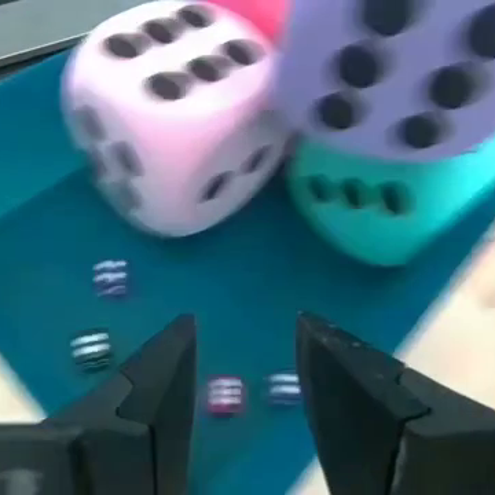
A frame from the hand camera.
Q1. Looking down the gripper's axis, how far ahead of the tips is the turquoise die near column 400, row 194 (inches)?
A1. about 3.5 in

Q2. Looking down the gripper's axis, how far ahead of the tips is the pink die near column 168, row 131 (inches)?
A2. about 3.0 in

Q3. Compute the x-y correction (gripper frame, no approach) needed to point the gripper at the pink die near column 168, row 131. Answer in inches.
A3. left 1.0 in, up 1.6 in

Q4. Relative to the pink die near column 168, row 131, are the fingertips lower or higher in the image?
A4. lower

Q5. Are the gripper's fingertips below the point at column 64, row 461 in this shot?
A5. no

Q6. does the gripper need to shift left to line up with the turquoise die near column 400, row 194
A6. no

